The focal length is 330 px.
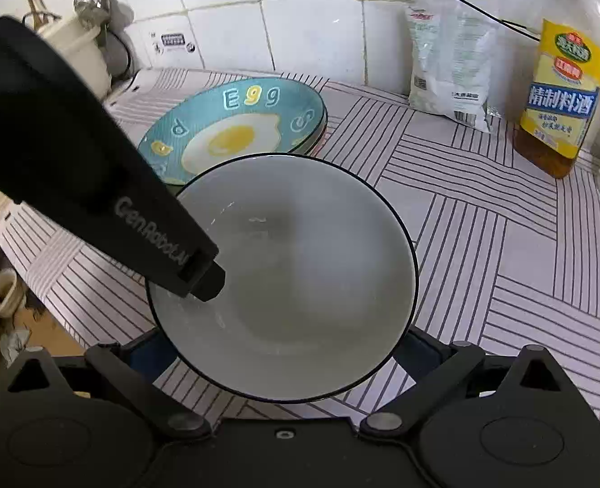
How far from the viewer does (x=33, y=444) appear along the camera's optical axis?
37 mm

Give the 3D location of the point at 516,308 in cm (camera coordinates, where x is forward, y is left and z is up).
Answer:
(22.1, -17.0, -4.9)

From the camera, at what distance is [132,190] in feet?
0.200

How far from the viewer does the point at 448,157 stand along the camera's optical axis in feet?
1.063

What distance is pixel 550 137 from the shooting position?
26.6cm

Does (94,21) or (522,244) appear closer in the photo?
(522,244)

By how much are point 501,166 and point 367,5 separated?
0.248 meters

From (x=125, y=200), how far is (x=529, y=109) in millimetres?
372

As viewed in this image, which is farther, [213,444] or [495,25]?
[495,25]

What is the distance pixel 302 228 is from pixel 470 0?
32.8 centimetres

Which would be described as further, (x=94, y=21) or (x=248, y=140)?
(x=94, y=21)

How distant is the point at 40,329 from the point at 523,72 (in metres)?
1.788

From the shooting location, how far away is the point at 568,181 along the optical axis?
0.284m

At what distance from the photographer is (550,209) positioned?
0.268m

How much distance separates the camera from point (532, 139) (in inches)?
11.43

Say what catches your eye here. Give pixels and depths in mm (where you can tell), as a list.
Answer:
- yellow-labelled oil bottle [568, 72]
- white packet [451, 63]: 295 mm

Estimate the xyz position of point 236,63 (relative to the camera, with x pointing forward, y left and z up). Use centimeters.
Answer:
(50.2, 10.5, 30.4)

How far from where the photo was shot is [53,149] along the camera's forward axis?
4.2 centimetres
